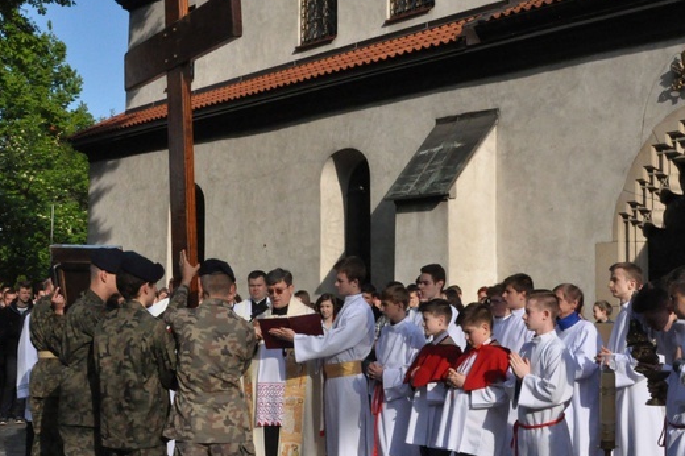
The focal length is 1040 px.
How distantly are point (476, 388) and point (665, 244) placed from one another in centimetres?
707

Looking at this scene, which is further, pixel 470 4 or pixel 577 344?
pixel 470 4

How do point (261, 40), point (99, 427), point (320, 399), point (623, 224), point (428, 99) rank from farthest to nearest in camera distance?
point (261, 40) > point (428, 99) > point (623, 224) > point (320, 399) > point (99, 427)

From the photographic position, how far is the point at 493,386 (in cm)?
759

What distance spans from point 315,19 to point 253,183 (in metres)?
3.67

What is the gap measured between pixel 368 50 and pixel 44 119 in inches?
1404

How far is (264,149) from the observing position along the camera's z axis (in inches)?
793

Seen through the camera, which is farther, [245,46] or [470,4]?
[245,46]

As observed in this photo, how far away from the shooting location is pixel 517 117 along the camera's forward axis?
15158 mm

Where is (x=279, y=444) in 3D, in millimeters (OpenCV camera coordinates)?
(-578, 2011, 9722)

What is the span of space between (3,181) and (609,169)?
40.2 meters

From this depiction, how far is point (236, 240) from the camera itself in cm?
2079

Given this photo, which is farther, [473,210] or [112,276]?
[473,210]

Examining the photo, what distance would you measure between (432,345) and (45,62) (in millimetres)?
43264

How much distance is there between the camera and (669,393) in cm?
634

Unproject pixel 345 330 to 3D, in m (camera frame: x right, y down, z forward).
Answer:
(0.03, 0.88, 9.02)

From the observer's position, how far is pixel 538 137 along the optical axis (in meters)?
14.8

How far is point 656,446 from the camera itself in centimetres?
798

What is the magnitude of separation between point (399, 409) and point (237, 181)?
1254 cm

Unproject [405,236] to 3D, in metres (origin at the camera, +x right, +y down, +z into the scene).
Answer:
(0.95, 0.13, 15.69)

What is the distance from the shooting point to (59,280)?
834cm

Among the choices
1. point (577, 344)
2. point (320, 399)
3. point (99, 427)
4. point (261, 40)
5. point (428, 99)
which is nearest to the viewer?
point (99, 427)

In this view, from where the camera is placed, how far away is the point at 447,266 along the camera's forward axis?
49.1 feet
